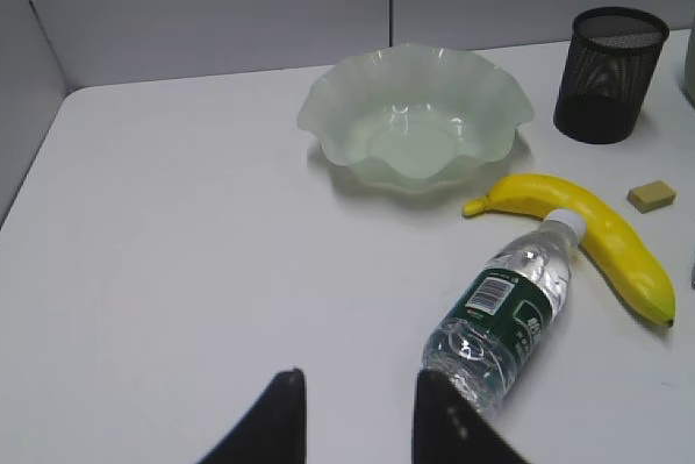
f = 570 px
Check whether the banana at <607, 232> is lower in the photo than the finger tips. no
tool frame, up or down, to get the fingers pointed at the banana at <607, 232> down
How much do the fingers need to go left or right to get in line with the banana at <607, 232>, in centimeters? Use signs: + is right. 19.5
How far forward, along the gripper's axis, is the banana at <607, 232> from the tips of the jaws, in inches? 12.5
